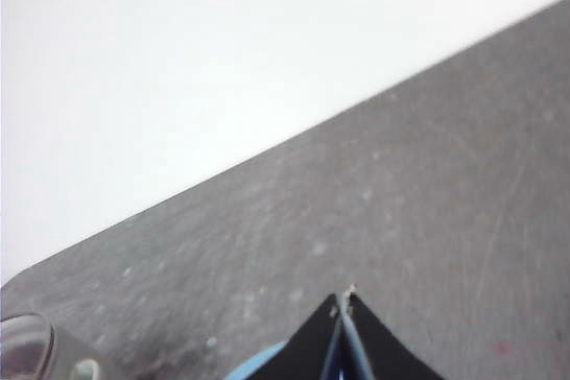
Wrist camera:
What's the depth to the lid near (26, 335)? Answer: roughly 15.9 in
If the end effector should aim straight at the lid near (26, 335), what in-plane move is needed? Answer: left: 10.6 in, then down: 6.7 in
